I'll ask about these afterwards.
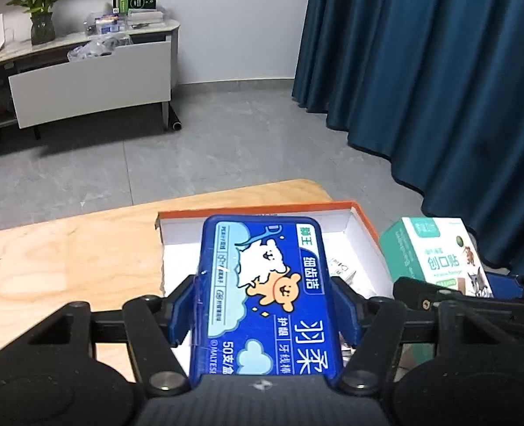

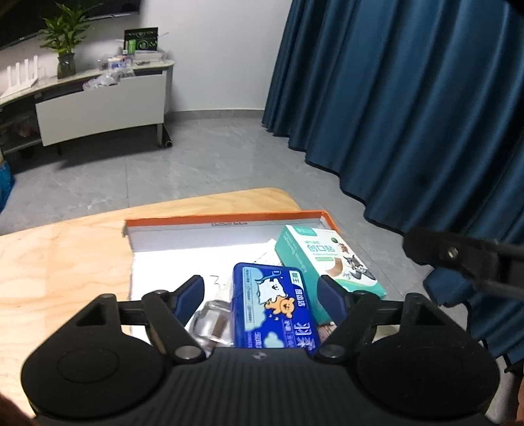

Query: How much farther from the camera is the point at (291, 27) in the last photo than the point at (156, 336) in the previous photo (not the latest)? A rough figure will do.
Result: 41 inches
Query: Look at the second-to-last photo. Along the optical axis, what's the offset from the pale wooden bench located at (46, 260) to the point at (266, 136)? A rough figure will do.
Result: 43 inches
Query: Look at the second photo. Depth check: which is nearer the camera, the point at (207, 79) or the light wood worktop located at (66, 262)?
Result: the light wood worktop located at (66, 262)
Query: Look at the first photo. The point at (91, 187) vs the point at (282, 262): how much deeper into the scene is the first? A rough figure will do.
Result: 34 inches
